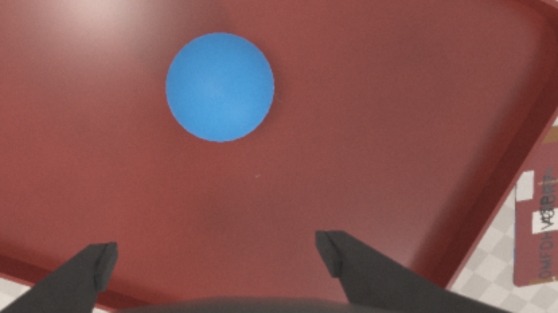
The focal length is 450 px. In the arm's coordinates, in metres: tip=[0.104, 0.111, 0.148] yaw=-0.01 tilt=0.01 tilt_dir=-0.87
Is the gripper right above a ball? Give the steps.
Ball: at (219, 86)
Going straight down, the gripper lands at: (209, 147)
Error right in the picture ≈ 0.005 m
Error up in the picture ≈ 0.034 m
Picture right, in the arm's axes = (cos(yaw), sin(yaw)) = (cos(-0.01), sin(-0.01)) = (1.000, -0.010)
Picture up, in the arm's axes = (-sin(yaw), cos(yaw)) = (0.010, 1.000)
Move = error right × picture right + error up × picture up = 0.005 × (1.000, -0.010) + 0.034 × (0.010, 1.000) = (0.005, 0.034) m
New position = tip + move = (0.104, 0.111) + (0.005, 0.034) = (0.109, 0.145) m
Distance to move = √(0.005² + 0.034²) = 0.034 m
Lined up (within 0.02 m)? 0.034 ≥ 0.02, so no
